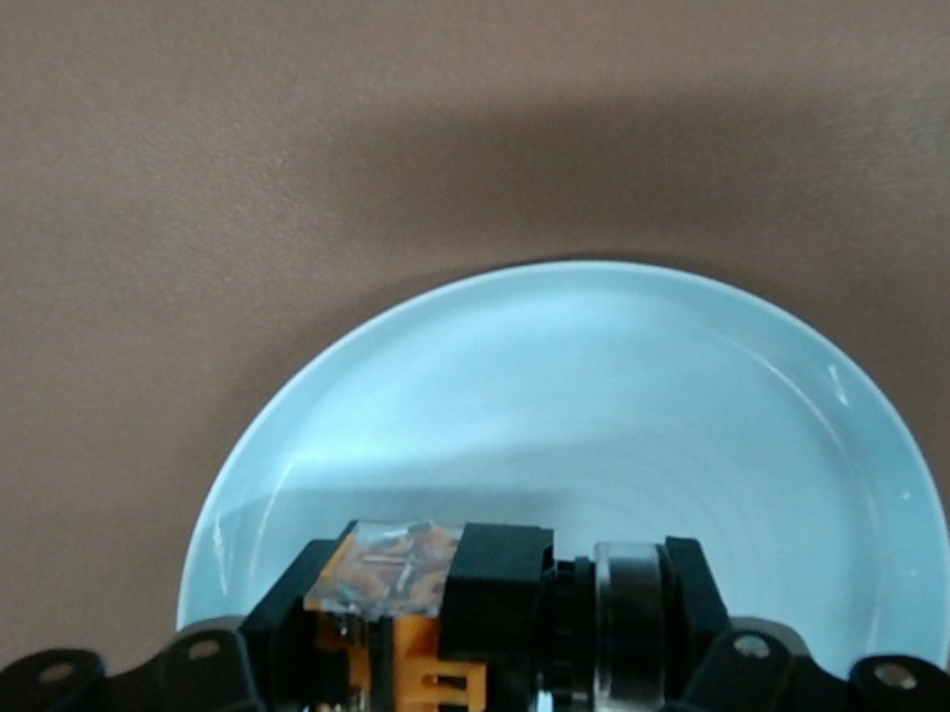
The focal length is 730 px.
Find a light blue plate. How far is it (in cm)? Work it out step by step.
Location: (591, 400)
Opposite edges: (247, 432), (932, 483)
Size in the image = √((932 − 247)² + (483 − 432)²) = 687 px
Actual size ≈ 15.9 cm
Depth = focal length × actual size ÷ size in the image = 730 × 15.9 ÷ 687 = 16.9 cm
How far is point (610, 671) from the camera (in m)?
0.12
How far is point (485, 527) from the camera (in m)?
0.14
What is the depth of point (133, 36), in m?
0.16
